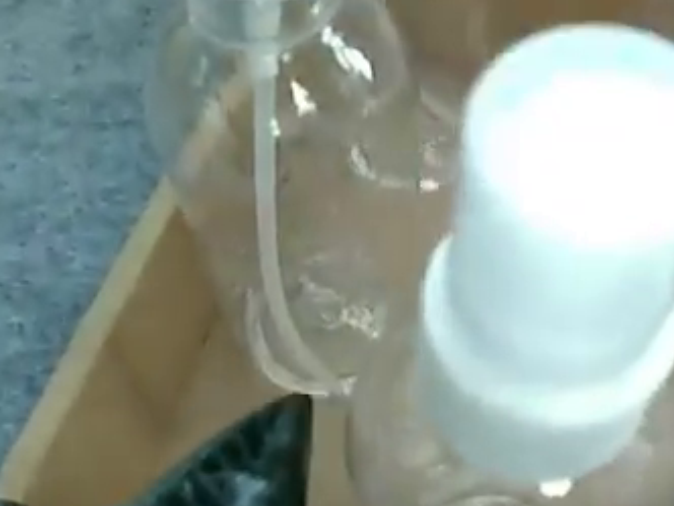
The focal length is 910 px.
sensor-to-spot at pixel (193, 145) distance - 5.2in
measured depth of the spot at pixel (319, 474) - 7.4in
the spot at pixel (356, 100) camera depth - 5.0in
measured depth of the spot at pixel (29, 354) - 8.2in
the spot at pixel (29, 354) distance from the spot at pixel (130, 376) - 1.8in
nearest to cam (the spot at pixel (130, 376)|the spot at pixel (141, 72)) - the spot at pixel (130, 376)
